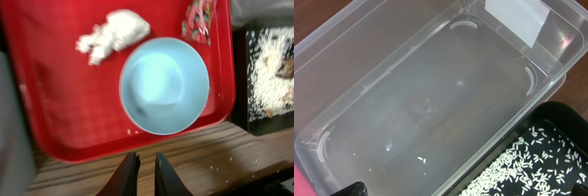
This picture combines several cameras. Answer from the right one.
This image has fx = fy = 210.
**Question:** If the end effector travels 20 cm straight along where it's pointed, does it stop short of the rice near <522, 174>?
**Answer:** No.

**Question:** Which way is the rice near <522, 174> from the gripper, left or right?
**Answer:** Right.

